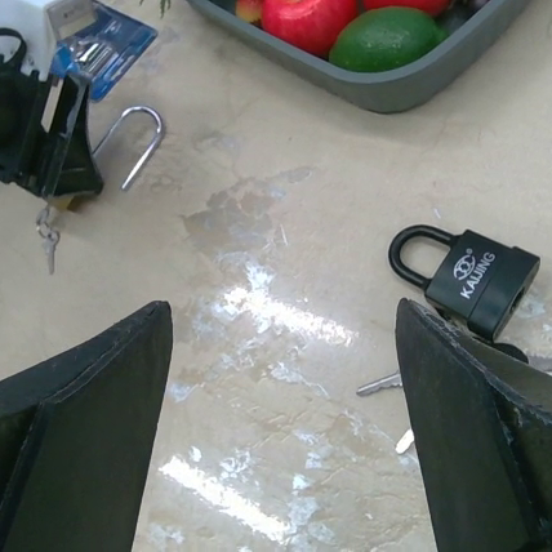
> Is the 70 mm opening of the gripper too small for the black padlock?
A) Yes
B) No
B
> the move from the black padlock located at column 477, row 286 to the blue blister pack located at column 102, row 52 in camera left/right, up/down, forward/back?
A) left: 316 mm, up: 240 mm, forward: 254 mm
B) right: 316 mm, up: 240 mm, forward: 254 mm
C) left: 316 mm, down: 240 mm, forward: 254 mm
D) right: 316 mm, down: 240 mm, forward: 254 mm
A
